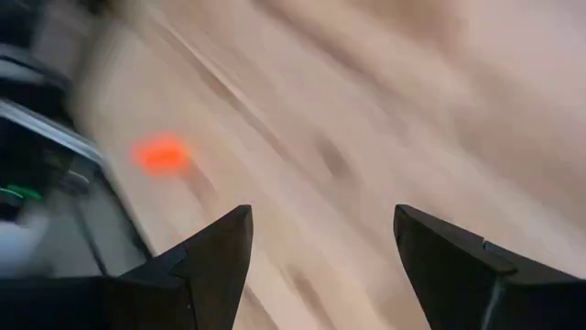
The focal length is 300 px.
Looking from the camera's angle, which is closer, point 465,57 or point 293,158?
point 465,57

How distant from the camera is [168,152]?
1.255ft

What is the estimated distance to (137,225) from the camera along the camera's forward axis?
407 millimetres

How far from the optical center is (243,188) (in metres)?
0.316

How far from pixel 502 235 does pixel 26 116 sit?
61.8 cm

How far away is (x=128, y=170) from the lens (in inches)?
16.88

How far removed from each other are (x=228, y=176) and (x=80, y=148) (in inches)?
12.73

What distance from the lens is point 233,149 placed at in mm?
326

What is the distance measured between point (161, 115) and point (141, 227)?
0.153 metres

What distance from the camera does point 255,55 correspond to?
32.0cm

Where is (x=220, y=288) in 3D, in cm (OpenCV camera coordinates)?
(-2.0, 3.1, 7.4)

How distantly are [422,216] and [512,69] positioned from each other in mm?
174

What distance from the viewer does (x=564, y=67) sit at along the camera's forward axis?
189mm

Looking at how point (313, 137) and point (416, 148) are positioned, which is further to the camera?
point (313, 137)

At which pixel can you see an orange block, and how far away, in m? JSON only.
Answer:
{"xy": [161, 153], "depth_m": 0.390}

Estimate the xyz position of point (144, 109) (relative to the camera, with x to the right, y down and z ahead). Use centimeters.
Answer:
(-21.8, -8.0, 42.0)

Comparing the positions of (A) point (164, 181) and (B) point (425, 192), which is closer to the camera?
(B) point (425, 192)

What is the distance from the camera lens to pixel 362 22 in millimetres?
261
